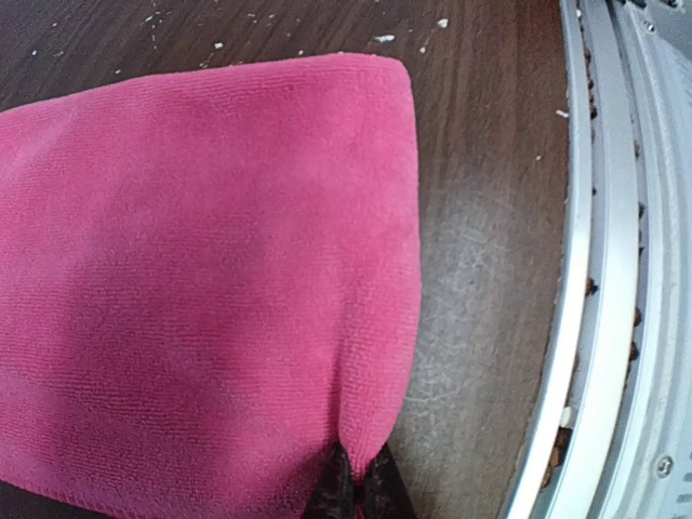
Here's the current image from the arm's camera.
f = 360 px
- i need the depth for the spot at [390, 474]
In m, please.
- About 0.074 m.
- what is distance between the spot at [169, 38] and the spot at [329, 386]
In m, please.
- Estimated: 0.158 m.
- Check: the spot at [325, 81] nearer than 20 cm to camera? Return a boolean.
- True
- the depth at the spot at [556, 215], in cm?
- About 12.4 cm from the camera.
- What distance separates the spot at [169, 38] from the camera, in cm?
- The camera is 12.5 cm from the spot at [169, 38].
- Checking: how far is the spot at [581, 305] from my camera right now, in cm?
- Its depth is about 11.8 cm.
